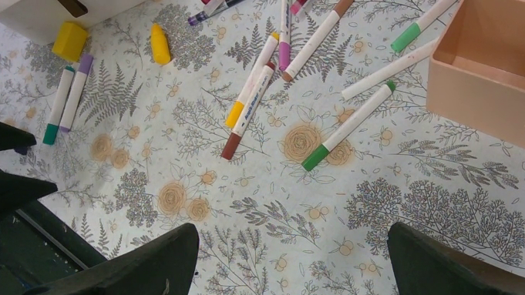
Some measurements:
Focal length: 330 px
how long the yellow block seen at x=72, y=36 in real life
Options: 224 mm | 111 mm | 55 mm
55 mm
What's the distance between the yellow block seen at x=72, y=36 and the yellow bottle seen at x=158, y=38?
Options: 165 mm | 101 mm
165 mm
